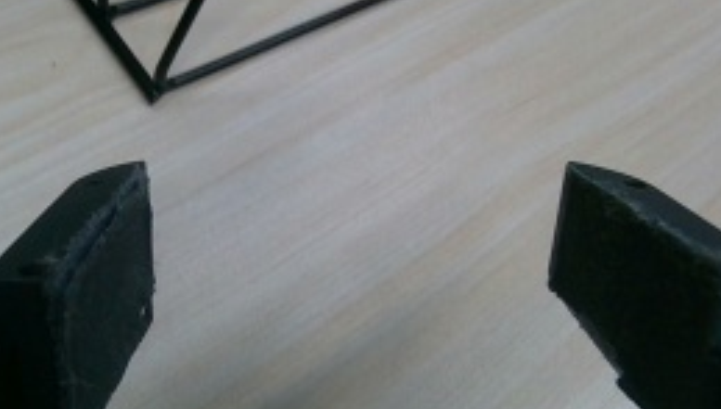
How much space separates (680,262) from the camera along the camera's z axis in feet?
0.257

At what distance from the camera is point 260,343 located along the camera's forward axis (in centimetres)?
14.0

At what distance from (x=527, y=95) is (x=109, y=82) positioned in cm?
13.0

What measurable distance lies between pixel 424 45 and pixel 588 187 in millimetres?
118

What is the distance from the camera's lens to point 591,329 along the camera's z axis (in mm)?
97

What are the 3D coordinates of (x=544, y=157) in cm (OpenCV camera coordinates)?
(5.5, -1.5, 18.9)

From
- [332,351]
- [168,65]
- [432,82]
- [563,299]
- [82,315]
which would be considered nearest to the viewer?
[82,315]

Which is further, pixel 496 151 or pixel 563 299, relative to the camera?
pixel 496 151

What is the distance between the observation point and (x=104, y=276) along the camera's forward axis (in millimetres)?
77

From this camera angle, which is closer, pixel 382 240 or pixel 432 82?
pixel 382 240

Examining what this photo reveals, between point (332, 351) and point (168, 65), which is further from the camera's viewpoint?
point (168, 65)

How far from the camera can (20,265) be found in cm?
6.6

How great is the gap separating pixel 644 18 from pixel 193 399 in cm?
21.2

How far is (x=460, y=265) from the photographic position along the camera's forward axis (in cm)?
16.4

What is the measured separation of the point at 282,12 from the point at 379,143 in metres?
0.057

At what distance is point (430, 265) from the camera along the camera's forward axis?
0.161 m

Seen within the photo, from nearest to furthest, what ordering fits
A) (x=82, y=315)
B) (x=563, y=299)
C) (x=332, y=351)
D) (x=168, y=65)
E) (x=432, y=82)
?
1. (x=82, y=315)
2. (x=563, y=299)
3. (x=332, y=351)
4. (x=168, y=65)
5. (x=432, y=82)

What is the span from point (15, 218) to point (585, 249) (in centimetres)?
12.5

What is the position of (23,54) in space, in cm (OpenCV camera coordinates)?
(-9.6, -4.3, 16.1)

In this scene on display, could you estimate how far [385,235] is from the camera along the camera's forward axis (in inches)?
6.39

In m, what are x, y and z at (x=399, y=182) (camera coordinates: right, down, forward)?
(0.010, -0.006, 0.172)

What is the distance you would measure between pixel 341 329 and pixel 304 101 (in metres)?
0.068

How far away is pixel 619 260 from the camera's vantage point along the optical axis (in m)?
0.089
